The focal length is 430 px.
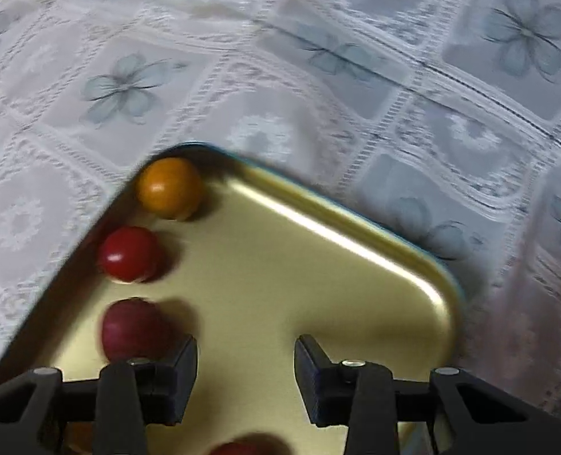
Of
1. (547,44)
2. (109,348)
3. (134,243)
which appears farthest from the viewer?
(547,44)

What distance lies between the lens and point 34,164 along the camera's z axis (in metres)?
0.291

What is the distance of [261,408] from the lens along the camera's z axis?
0.701 ft

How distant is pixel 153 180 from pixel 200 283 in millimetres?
66

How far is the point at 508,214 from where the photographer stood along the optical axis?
0.876 ft

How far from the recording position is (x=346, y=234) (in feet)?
0.775

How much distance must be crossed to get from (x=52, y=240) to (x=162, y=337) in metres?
0.114

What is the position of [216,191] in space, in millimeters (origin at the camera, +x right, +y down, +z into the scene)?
(-40, -23, 264)

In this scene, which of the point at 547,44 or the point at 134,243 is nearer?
the point at 134,243

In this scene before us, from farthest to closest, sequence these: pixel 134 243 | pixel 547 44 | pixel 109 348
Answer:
pixel 547 44
pixel 134 243
pixel 109 348

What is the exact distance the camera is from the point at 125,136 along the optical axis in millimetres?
290

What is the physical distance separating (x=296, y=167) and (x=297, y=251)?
5.5 centimetres

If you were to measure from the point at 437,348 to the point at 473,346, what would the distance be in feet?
0.101

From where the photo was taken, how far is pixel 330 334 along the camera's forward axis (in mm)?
224

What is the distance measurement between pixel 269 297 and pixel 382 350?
0.069 m

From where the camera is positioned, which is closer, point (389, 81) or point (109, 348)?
point (109, 348)

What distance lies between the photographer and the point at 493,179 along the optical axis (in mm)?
291

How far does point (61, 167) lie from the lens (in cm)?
28.7

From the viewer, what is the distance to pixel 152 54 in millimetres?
320

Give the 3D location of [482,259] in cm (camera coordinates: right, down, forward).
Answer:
(13.4, 2.0, 25.9)

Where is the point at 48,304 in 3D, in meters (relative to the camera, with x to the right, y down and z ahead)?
(-0.137, 0.045, 0.224)

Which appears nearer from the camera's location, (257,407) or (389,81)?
(257,407)

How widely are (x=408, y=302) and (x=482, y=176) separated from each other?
0.136 m
